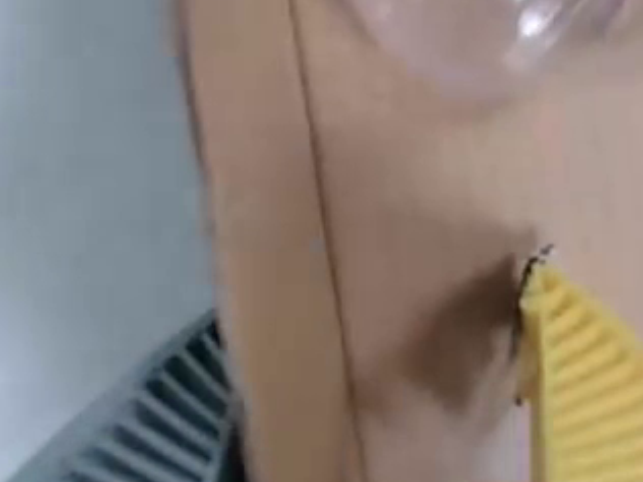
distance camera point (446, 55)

Approximately 14.3 centimetres

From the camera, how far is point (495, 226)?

Approximately 14.3 centimetres

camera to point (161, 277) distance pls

Approximately 16.2 centimetres

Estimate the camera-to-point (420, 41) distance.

Approximately 14.2 centimetres

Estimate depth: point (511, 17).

Approximately 14.4 centimetres

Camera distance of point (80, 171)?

Approximately 16.0 centimetres

